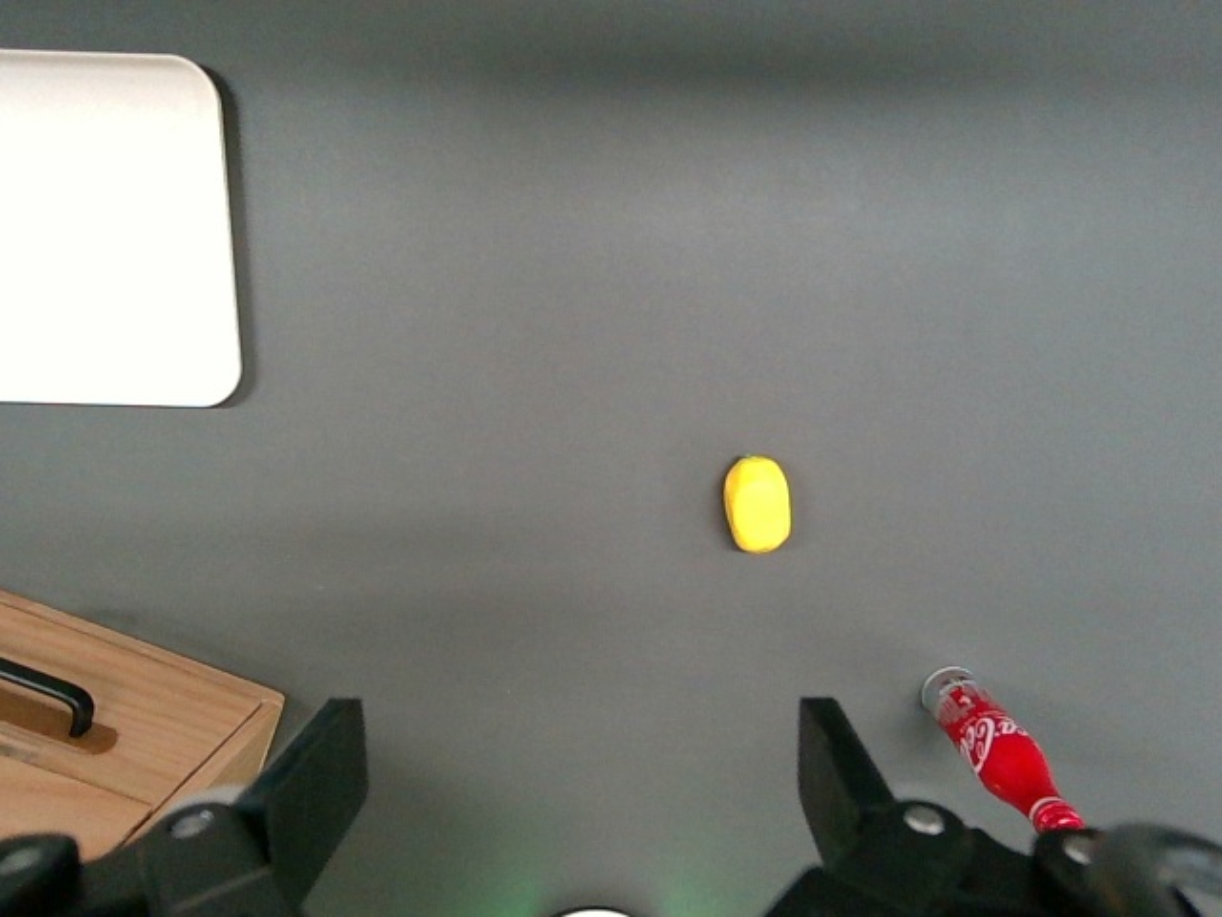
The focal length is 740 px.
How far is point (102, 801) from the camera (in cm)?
48.4
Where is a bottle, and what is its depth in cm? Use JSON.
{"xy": [999, 751], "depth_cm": 54.0}
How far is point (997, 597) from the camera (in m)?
0.64
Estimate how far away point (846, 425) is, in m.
0.61
